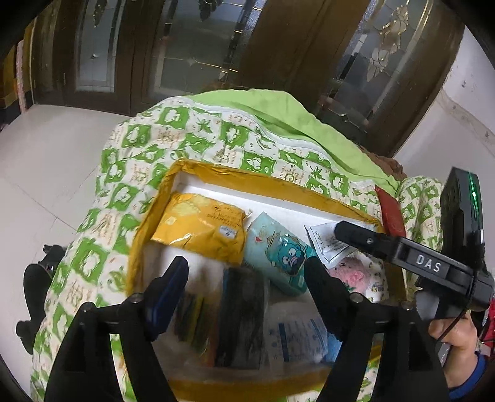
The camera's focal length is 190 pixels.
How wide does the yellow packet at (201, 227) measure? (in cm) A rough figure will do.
7 centimetres

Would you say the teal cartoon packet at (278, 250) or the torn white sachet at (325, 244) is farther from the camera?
the torn white sachet

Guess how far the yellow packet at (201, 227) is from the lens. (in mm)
139 millimetres

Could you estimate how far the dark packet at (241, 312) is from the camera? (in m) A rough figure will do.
0.12 metres

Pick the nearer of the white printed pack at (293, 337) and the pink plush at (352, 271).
the white printed pack

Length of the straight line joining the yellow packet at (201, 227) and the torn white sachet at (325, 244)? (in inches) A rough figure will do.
6 inches

